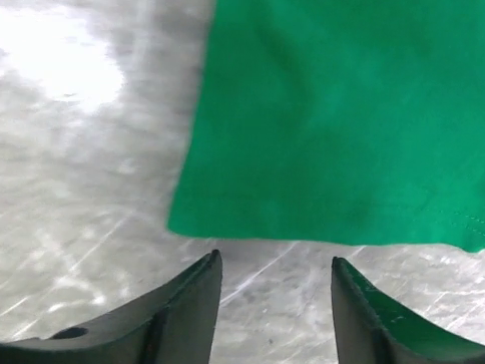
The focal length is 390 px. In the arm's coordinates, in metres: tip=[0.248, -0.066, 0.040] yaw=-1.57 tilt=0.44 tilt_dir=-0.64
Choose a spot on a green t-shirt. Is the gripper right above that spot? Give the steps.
Green t-shirt: pixel (380, 108)
Spot straight below the gripper: (259, 222)
Gap right in the picture: about 0.049 m
Gap up in the picture: about 0.049 m
Picture right, in the arm's axes = (cos(yaw), sin(yaw)) = (cos(-1.57), sin(-1.57)) = (0.001, -1.000)
Picture up, in the arm's axes = (-sin(yaw), cos(yaw)) = (1.000, 0.001)
Move = gap right * picture right + gap up * picture up = 0.049 * (0.001, -1.000) + 0.049 * (1.000, 0.001) = (0.049, -0.049) m
New position = tip + move = (0.248, -0.066) + (0.049, -0.049) = (0.297, -0.115) m
Length of the move = sqrt(0.049^2 + (-0.049)^2) = 0.069 m
Lined up (within 0.02 m)? 0.069 >= 0.02, so no
